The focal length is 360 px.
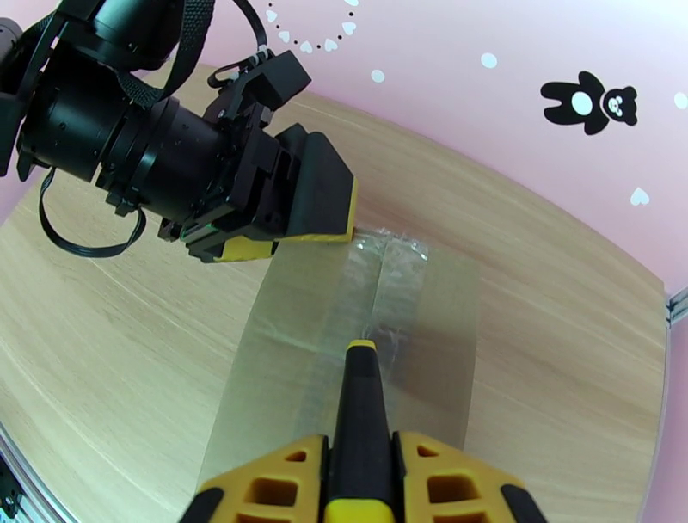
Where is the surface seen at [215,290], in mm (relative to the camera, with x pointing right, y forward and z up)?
(-152, 371, -21)

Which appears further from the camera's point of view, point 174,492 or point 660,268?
point 660,268

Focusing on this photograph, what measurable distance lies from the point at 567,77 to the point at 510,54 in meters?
0.08

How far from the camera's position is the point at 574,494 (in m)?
0.30

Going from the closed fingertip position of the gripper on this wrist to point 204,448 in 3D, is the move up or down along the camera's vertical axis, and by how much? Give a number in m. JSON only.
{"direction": "down", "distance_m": 0.122}

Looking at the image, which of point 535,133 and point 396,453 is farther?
point 535,133

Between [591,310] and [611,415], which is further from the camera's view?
[591,310]

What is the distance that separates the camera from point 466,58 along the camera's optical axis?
0.41 meters

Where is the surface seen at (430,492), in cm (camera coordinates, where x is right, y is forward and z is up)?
(1.6, 6.5, -4.7)

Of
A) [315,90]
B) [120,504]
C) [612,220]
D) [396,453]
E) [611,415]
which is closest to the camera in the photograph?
[396,453]

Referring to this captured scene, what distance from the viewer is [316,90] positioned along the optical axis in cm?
55.7

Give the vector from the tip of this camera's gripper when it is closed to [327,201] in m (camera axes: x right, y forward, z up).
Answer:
(-0.017, 0.094, 0.084)

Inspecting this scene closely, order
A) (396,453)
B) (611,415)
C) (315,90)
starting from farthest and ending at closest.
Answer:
(315,90), (611,415), (396,453)

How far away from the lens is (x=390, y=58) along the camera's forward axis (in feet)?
1.50

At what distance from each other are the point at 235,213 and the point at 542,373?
37.9cm

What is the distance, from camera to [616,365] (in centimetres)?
38.8

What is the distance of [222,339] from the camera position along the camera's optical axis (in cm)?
34.7

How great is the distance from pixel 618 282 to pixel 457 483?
556 mm

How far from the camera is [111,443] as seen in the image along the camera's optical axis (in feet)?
0.89

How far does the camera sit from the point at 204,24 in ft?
0.35

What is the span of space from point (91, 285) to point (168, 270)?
112 mm

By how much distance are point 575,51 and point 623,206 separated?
259 millimetres

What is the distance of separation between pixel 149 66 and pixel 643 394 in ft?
2.08

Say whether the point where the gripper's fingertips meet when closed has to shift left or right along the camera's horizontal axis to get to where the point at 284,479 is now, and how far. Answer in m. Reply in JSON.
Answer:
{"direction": "left", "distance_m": 0.018}

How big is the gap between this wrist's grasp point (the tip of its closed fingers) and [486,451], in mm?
304

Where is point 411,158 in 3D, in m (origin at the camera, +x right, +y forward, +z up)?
(0.081, 0.502, 0.162)

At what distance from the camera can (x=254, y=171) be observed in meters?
0.15
